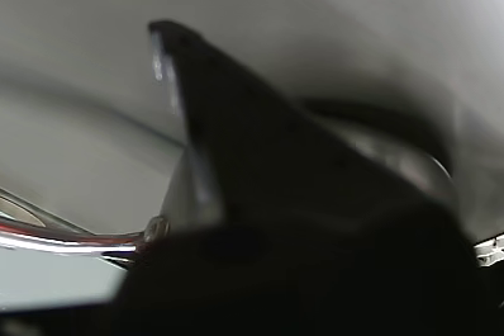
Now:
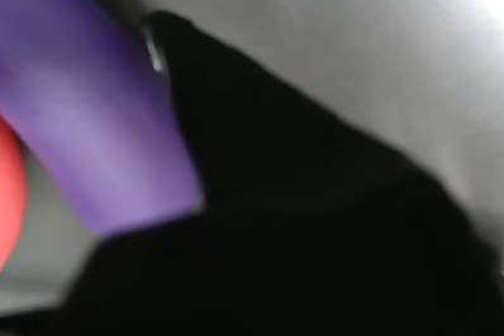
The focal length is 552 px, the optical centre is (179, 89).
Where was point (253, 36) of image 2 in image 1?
out of view
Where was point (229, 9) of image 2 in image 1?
out of view
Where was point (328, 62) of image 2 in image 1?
out of view
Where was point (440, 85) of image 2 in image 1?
out of view
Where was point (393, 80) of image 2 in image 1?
out of view
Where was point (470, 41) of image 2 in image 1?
out of view
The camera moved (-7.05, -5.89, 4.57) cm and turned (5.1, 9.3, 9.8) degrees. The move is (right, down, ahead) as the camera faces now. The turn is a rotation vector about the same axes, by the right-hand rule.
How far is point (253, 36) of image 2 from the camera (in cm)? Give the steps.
Match in image 1: out of view, so can't triangulate
Estimated depth ≈ 14.5 cm
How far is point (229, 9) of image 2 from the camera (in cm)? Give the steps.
Match in image 1: out of view, so can't triangulate
Estimated depth ≈ 13.8 cm
